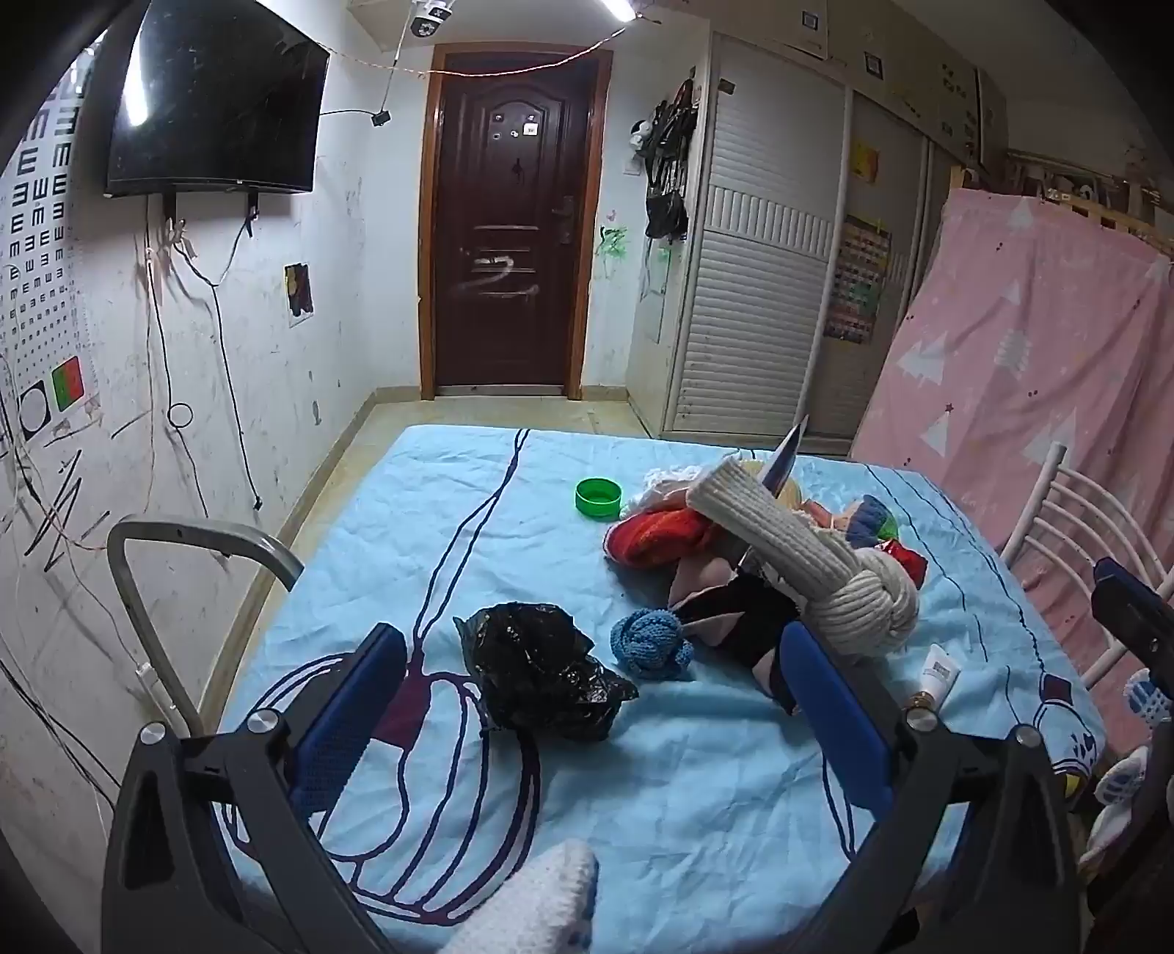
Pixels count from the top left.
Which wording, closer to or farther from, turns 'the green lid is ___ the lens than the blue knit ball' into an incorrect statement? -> closer to
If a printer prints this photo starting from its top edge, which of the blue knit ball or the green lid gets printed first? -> the green lid
